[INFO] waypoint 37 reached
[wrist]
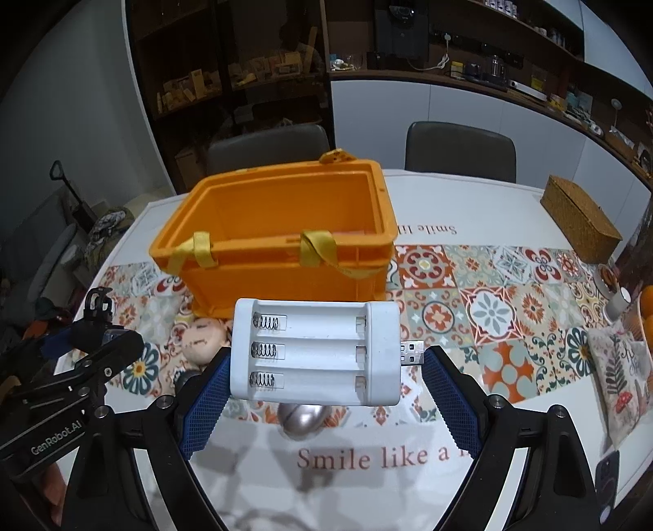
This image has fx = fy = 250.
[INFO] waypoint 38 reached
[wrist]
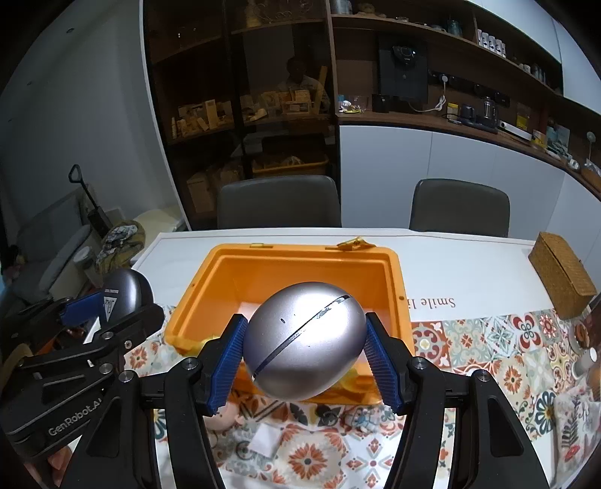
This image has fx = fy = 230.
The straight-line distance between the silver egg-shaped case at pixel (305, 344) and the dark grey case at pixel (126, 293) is 11.7 centimeters.
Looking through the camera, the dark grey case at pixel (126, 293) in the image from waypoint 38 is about 11.5 centimeters away.
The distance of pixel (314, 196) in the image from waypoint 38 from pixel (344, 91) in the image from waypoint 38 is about 80.7 centimeters.
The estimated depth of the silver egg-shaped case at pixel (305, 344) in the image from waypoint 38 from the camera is 9.1 centimeters.
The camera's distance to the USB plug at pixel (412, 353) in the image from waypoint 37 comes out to 11.4 centimeters.
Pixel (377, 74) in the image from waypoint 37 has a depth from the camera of 68.9 centimeters.
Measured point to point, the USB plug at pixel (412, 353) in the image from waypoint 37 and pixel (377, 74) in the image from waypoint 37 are 99.5 centimeters apart.
